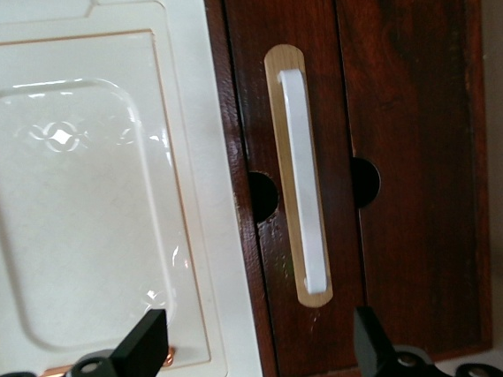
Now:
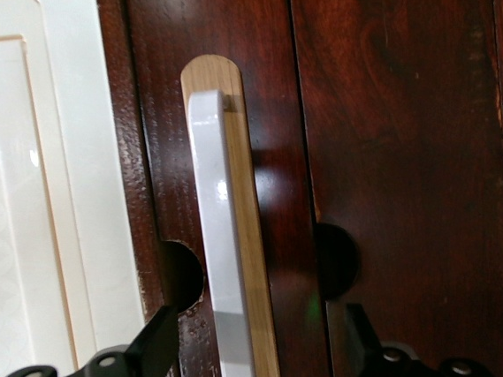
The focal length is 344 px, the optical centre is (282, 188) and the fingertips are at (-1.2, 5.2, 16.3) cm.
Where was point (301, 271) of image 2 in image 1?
[342, 191]
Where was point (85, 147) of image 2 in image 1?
[196, 108]
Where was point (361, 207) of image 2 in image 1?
[381, 146]
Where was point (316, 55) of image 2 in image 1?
[353, 45]
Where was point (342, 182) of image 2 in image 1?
[369, 130]
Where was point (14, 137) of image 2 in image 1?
[147, 101]
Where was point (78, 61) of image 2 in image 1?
[191, 47]
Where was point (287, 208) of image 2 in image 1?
[333, 148]
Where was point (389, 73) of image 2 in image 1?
[399, 58]
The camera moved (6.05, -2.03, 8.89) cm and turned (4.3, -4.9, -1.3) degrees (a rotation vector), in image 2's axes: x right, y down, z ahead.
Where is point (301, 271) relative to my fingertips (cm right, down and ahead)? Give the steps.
Same point in image 1: (342, 191)
Lens distortion: small
Without the rotation = (342, 191) rotated by (-4.3, 4.9, 1.3) degrees = (373, 219)
Parallax in x = 373 − 301 = 72 px
Pixels from centre = 373 − 282 = 91 px
Depth = (focal length × move right − pixels from centre × move ahead) ÷ parallax = (344 × 6.05 − 91 × 8.89) ÷ 72 = (2081.2 − 808.99) ÷ 72 = 1272.21 ÷ 72 = 17.7 cm
Right of the camera = (x − centre x) × depth ÷ focal length = (301 − 282) × 17.7 ÷ 344 = 1.0 cm
Down from the camera = (y − centre y) × depth ÷ focal length = (271 − 188) × 17.7 ÷ 344 = 4.3 cm
From the fingertips = (right, down, depth) − fingertips = (1.0, 4.3, 17.7) − (-1.2, 5.2, 16.3) = (2.2, -0.9, 1.4) cm
Is that point where the fingertips would close? maybe
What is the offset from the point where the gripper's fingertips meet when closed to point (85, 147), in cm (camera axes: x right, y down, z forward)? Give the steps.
Same point in image 1: (196, 108)
Lens distortion: small
Without the rotation = (196, 108) rotated by (-4.3, 4.9, 1.3) degrees = (229, 134)
Parallax in x = 229 − 85 = 144 px
Pixels from centre = 229 − 282 = -53 px
Depth = (focal length × move right − pixels from centre × move ahead) ÷ parallax = (344 × 6.05 − (-53) × 8.89) ÷ 144 = (2081.2 − (-471.17)) ÷ 144 = 2552.37 ÷ 144 = 17.7 cm
Right of the camera ≈ -10.3 cm
Down from the camera ≈ -2.1 cm
From the fingertips = (right, down, depth) − fingertips = (-10.3, -2.1, 17.7) − (-1.2, 5.2, 16.3) = (-9.1, -7.3, 1.4) cm
Is that point where the fingertips would close? no
